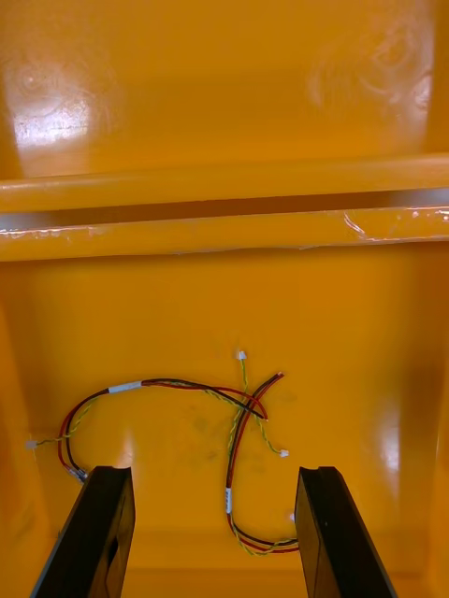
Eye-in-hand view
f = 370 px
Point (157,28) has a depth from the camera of 20 cm.
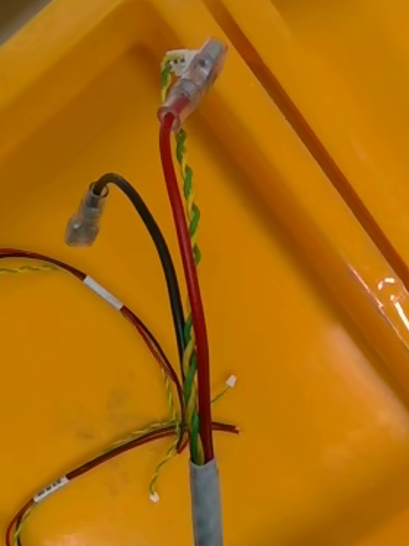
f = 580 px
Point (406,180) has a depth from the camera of 30 cm.
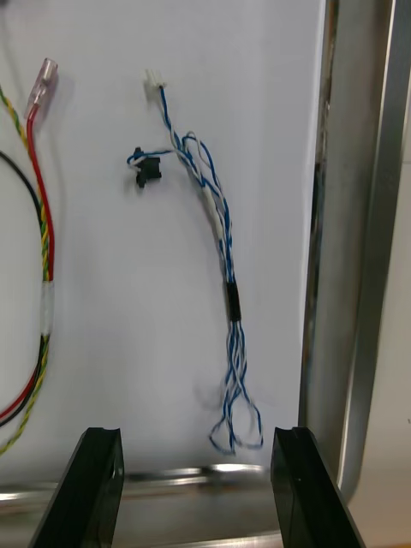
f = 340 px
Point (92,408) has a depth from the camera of 16 cm.
